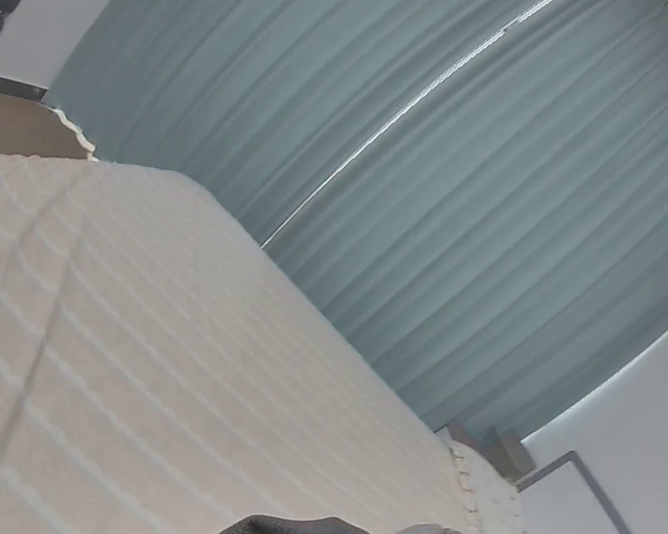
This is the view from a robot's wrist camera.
In this image, the depth of point (x=425, y=157) is roughly 1.58 m.
A straight line from point (x=545, y=234) to point (x=511, y=296) would be 0.33 m long.
The distance between the lens and point (x=545, y=234) is 1.55 m.
Point (x=511, y=296) lies at roughly 1.61 m from the camera.
Seen from the camera, point (x=582, y=503) lies at a depth of 1.06 m.
The Euclidean distance from point (x=425, y=157) to point (x=582, y=503) measures 1.60 m.
The real-world distance between point (x=638, y=504) and point (x=15, y=450) is approximately 1.73 m.
Of the two, point (x=15, y=450) and point (x=74, y=436), the farther is point (x=74, y=436).
